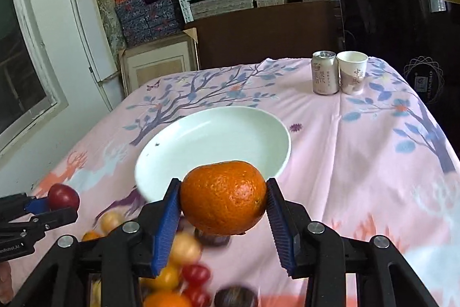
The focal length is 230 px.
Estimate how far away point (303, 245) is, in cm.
7.1
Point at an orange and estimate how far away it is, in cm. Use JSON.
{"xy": [223, 197], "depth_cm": 10.5}
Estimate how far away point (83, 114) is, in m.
1.363
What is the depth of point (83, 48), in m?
1.310
